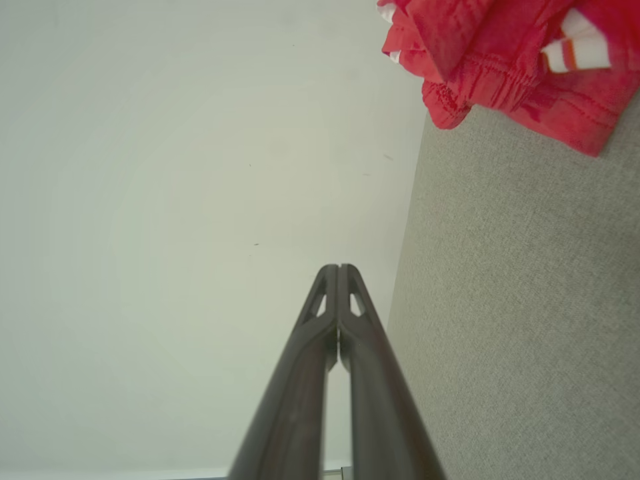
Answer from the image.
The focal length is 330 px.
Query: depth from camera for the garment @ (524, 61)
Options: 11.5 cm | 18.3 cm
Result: 11.5 cm
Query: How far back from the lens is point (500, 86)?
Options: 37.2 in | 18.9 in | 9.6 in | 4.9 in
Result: 4.9 in
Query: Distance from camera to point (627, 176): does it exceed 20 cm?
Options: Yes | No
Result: No
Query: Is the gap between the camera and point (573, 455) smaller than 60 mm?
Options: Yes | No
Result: No
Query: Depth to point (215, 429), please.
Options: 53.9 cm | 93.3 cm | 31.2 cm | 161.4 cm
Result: 93.3 cm
